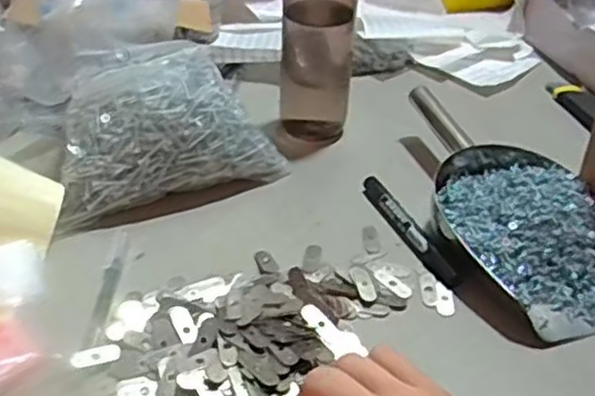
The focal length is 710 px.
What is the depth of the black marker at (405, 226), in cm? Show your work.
Edge pixels: (365, 180), (456, 286)
Physical span across the view ≈ 11.3 cm
Apparent span = √((456 − 365)² + (286 − 180)²) = 140 px
Depth = focal length × physical span ÷ apparent span = 710 × 11.3 ÷ 140 = 57.3 cm
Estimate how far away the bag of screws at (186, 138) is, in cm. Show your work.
Edge pixels: (57, 223), (287, 163)
Physical span across the view ≈ 20.6 cm
Apparent span = √((287 − 57)² + (223 − 163)²) = 238 px
Depth = focal length × physical span ÷ apparent span = 710 × 20.6 ÷ 238 = 61.5 cm
